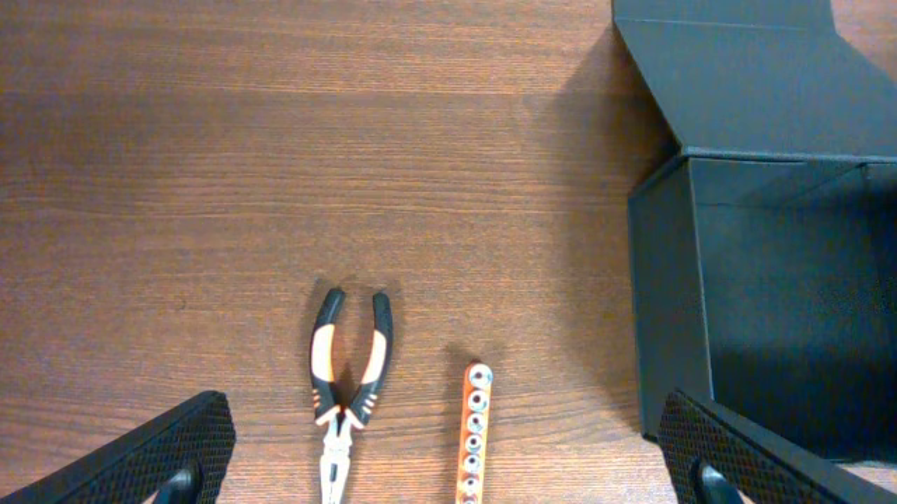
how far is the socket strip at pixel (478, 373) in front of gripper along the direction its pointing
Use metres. Approximately 0.171 metres.
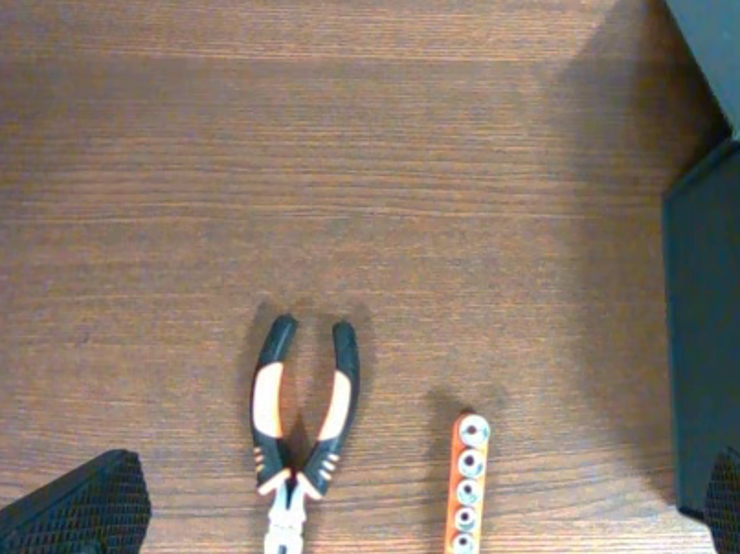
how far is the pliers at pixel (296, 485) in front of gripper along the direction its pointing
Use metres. Approximately 0.152 metres.
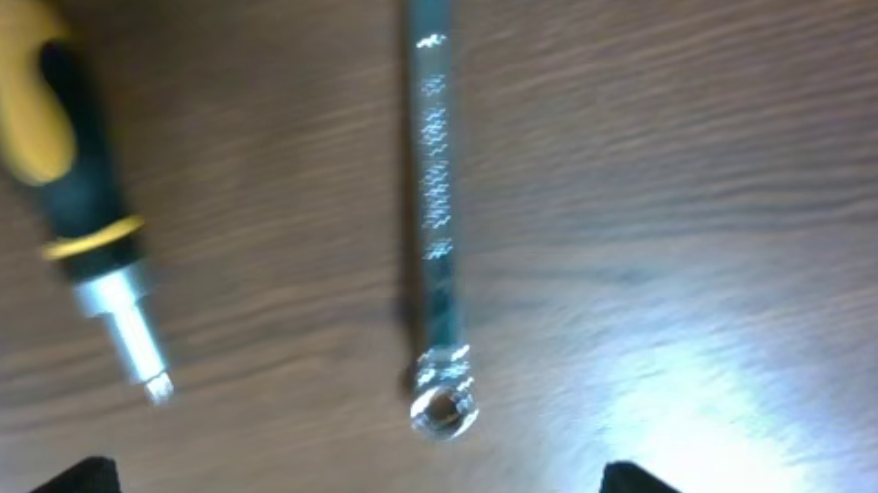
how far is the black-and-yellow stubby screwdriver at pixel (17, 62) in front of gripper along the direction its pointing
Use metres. Approximately 0.082 metres.
